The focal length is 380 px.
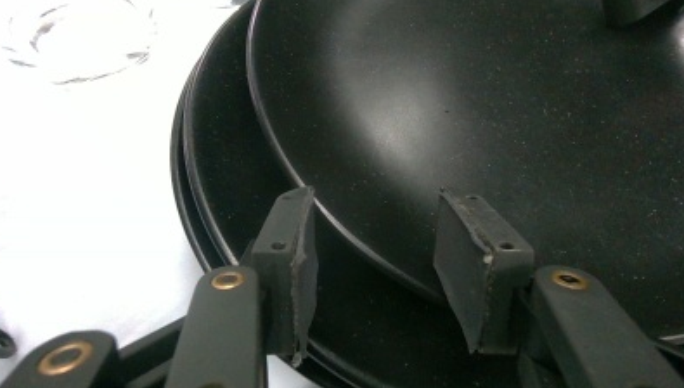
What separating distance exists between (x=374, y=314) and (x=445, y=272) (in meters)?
0.02

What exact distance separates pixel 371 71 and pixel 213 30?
0.10m

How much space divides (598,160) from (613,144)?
1.4 centimetres

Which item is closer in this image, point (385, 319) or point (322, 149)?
point (385, 319)

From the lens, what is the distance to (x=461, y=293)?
0.267 feet

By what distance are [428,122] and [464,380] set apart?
9.6 centimetres

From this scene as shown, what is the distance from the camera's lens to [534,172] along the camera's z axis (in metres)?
0.14

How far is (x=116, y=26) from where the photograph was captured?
18.7 cm

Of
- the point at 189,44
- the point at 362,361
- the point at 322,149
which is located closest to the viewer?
the point at 362,361

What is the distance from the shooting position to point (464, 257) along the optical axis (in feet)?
0.26

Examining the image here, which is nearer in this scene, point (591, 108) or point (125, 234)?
point (125, 234)

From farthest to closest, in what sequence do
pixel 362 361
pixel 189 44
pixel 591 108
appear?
pixel 189 44 > pixel 591 108 > pixel 362 361

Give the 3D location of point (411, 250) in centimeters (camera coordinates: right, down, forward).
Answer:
(1.9, 1.5, 10.2)

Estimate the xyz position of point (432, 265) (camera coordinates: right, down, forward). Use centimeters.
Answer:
(2.4, 1.9, 10.0)

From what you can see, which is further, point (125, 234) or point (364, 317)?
point (125, 234)

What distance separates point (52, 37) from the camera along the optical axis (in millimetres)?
177

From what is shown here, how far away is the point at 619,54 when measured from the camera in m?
0.17

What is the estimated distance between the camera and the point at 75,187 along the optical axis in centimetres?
14.3

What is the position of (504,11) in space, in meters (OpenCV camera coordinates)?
(0.077, -0.087, 0.177)

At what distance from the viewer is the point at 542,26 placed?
0.575 feet

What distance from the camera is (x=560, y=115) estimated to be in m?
0.16

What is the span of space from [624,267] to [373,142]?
0.09 meters

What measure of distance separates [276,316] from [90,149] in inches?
5.06
